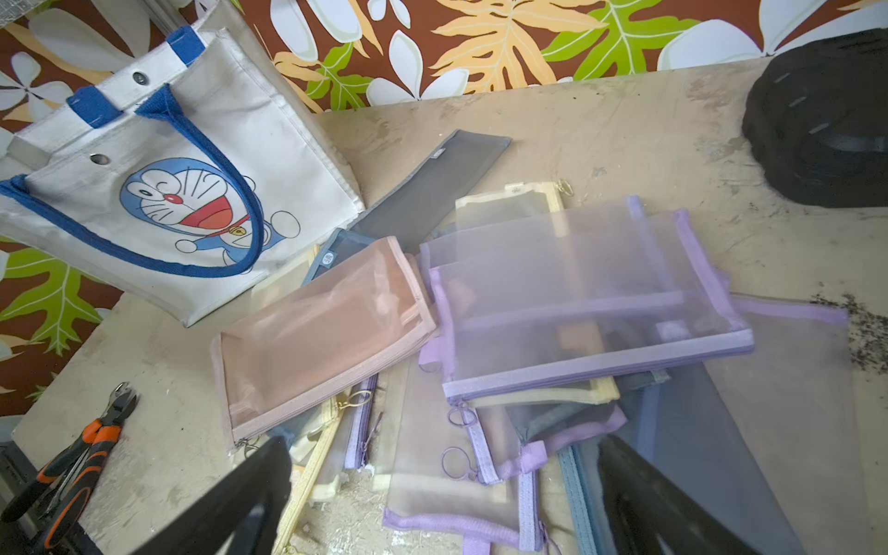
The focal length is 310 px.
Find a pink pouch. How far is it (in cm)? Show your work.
Pixel: (317, 341)
Endpoints: (220, 389), (418, 284)
Size in the image = √((418 - 220)² + (389 - 284)²) = 224 px
Real size ≈ 22.0 cm
Distance = focal length · real size / size in the image = 310 · 22.0 / 224 = 30.4 cm
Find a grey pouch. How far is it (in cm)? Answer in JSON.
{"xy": [432, 183], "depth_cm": 44.4}
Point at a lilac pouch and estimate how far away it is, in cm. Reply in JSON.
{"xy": [576, 287], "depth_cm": 26.2}
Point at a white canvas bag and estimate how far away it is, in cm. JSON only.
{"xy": [297, 183], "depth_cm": 39.9}
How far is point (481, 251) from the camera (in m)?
0.321
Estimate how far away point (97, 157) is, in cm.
27.9
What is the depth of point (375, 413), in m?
0.315
